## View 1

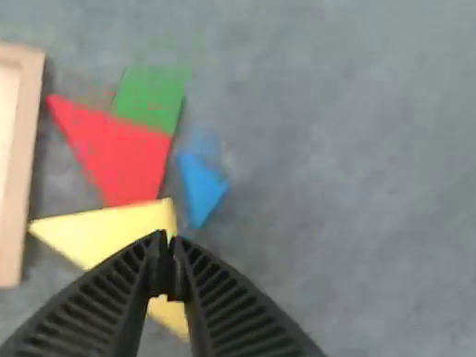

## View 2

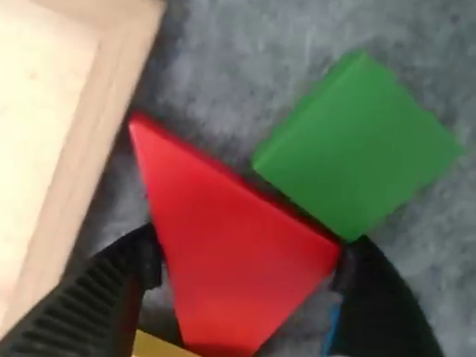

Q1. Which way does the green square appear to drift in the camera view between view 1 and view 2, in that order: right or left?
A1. Right

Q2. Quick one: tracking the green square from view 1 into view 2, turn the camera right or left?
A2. Right

